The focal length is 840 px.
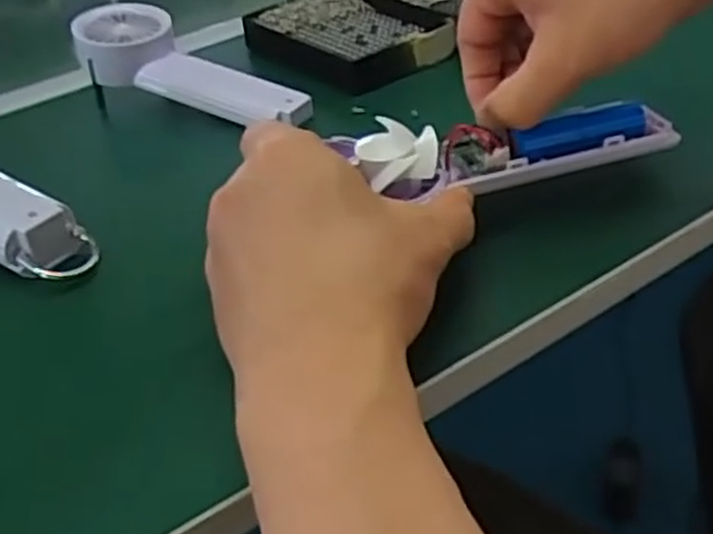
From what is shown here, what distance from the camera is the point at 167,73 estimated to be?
1.766 feet

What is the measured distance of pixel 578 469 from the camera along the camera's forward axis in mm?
1171

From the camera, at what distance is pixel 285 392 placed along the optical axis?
0.834 feet

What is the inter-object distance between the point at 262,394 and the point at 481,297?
123 mm

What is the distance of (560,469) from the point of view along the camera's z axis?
117.0 centimetres

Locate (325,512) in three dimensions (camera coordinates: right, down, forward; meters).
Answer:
(-0.008, 0.065, 0.226)

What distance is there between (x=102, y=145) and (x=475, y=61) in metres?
0.262

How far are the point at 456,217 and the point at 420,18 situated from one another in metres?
0.295

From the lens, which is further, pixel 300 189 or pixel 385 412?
pixel 300 189

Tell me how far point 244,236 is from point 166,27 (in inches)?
11.94

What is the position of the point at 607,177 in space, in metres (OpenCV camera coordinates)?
(0.122, -0.043, 0.407)

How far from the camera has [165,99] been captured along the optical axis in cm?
53.5

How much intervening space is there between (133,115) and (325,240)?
0.305 m

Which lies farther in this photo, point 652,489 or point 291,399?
point 652,489

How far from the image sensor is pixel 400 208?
1.040ft

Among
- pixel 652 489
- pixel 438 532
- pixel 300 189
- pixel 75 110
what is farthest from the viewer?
pixel 652 489

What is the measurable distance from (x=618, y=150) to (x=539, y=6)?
0.085 meters

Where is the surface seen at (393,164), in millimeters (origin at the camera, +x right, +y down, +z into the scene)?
(16, -45, 366)

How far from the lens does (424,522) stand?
228 mm

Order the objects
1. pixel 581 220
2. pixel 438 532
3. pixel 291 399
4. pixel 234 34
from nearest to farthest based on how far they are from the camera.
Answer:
pixel 438 532 < pixel 291 399 < pixel 581 220 < pixel 234 34

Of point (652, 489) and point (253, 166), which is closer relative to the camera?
point (253, 166)

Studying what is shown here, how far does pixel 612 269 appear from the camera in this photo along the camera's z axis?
1.193 ft

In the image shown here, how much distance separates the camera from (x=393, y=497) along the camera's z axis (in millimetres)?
229
